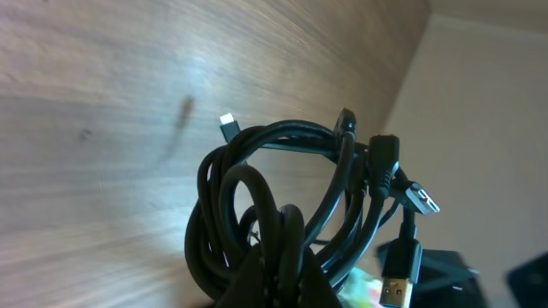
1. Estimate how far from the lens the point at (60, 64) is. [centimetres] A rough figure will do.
Depth: 24 centimetres.
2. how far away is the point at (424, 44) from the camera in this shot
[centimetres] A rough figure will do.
Maybe 86 centimetres.
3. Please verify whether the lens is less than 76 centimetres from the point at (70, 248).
Yes.
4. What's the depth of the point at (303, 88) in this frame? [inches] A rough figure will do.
Its depth is about 20 inches.
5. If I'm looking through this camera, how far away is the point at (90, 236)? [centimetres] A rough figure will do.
That's 33 centimetres.
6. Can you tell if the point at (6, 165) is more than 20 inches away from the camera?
No.
